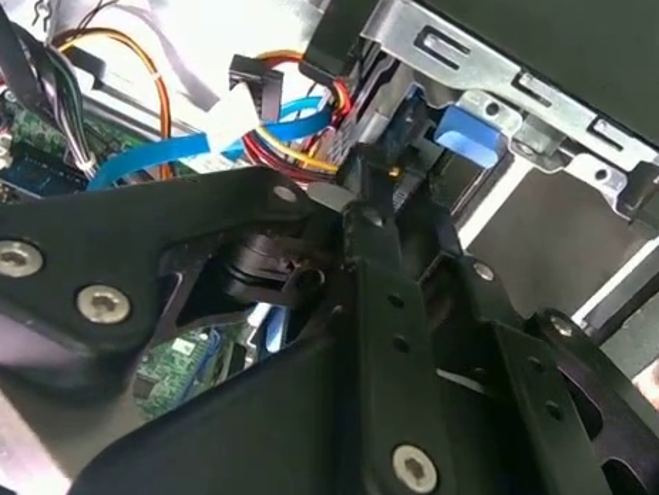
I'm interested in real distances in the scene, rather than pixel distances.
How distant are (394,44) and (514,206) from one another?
16.5cm

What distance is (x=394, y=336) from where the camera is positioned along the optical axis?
8.2 centimetres

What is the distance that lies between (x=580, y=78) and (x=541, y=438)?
0.079 metres

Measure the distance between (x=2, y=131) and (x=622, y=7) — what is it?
30.2 centimetres

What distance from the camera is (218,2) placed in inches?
10.92

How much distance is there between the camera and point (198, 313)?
102 mm

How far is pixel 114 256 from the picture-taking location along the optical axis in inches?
3.04

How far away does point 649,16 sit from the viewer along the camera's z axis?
10.9cm

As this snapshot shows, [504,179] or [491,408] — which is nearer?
[491,408]

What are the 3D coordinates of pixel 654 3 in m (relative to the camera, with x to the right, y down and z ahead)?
(0.065, -0.049, 0.108)

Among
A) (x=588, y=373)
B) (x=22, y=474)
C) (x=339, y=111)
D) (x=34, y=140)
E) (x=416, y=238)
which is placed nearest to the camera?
(x=22, y=474)

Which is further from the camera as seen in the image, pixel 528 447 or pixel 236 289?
pixel 236 289

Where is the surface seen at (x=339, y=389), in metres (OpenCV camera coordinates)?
(0.001, 0.019, 0.077)

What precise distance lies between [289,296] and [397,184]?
0.054 meters

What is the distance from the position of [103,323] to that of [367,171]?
0.085 m

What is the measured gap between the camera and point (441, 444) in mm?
68

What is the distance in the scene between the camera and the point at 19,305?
2.56 inches

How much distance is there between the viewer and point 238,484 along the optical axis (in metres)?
0.062

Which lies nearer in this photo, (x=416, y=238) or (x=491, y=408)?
(x=491, y=408)

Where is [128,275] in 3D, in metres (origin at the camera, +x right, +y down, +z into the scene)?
(-0.026, 0.004, 0.076)

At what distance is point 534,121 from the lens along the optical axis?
5.69 inches

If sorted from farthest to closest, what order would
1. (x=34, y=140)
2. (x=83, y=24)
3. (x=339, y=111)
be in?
1. (x=34, y=140)
2. (x=83, y=24)
3. (x=339, y=111)

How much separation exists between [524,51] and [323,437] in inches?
3.47
